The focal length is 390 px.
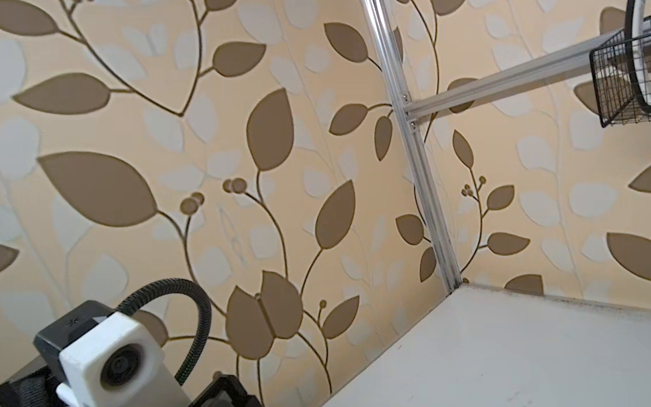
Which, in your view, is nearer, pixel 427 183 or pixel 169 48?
pixel 169 48

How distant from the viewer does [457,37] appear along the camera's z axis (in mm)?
762

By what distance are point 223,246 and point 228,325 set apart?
0.433ft

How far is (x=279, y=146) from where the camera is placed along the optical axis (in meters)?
0.775

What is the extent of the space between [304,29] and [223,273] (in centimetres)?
47.9

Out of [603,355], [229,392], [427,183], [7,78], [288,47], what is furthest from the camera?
[427,183]

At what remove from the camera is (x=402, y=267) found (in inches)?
36.23

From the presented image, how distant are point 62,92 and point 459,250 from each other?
82.3cm

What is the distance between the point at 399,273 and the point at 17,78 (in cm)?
74.4

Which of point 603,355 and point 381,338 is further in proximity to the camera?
point 381,338

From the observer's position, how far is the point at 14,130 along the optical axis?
0.581 m

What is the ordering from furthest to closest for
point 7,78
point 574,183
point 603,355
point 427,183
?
point 427,183 → point 574,183 → point 7,78 → point 603,355

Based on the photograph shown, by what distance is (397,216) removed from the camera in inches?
36.18

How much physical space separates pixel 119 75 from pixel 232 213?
0.849ft

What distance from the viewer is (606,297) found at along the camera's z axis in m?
0.668

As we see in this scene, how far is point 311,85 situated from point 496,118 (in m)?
0.373

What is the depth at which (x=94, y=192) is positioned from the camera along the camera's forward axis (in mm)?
620

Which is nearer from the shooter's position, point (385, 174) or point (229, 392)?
point (229, 392)

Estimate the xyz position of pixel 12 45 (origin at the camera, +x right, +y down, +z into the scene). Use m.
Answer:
(-0.411, -0.193, 0.586)

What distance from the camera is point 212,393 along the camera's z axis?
25.0cm

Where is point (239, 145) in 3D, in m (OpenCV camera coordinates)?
(-0.148, -0.097, 0.736)

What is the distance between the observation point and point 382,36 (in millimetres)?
893

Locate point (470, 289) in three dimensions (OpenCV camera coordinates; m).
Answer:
(0.353, 0.194, 0.892)
